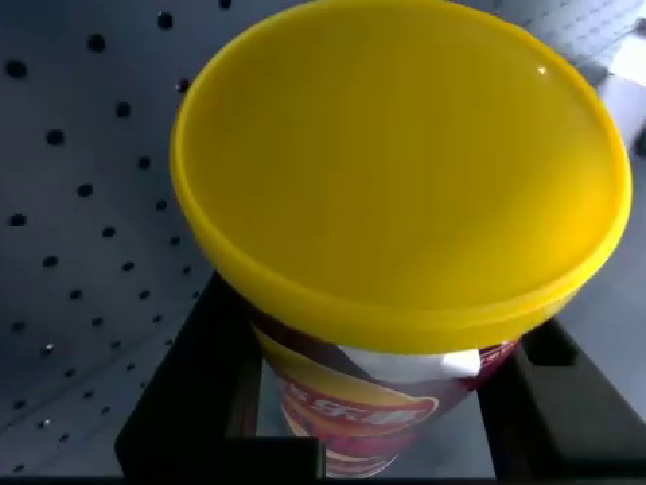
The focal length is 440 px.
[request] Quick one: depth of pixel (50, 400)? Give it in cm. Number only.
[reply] 25.7
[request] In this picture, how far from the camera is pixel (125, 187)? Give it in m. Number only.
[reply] 0.206
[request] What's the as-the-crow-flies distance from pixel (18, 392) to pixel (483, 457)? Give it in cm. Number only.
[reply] 26.9
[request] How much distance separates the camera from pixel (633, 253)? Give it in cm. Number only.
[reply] 35.3
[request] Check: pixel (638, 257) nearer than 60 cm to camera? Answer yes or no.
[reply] yes
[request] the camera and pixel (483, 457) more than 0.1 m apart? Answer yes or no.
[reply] yes
